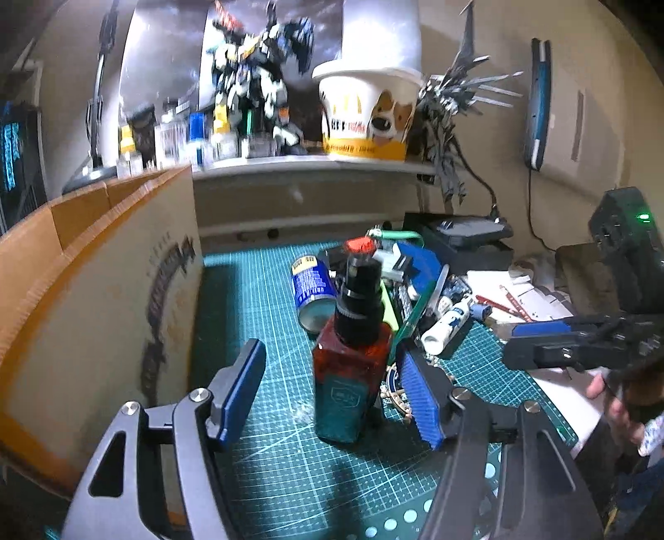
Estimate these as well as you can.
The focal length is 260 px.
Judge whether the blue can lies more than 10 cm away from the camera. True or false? true
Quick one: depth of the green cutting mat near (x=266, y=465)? 13.7 cm
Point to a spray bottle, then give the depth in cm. (x=353, y=366), 10.7 cm
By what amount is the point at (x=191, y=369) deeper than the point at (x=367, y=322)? 9.7 cm
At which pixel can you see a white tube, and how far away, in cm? (x=446, y=326), 23.2 cm
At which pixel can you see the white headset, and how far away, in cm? not in this picture
